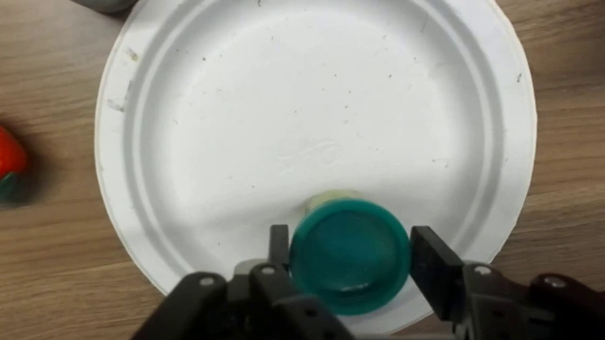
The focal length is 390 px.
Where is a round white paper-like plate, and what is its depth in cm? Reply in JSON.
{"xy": [278, 100], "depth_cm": 20.9}
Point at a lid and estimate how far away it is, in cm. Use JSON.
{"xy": [350, 252], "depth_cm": 17.3}
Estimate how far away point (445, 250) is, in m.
0.140
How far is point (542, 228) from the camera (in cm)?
22.3
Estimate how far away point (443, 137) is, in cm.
20.9
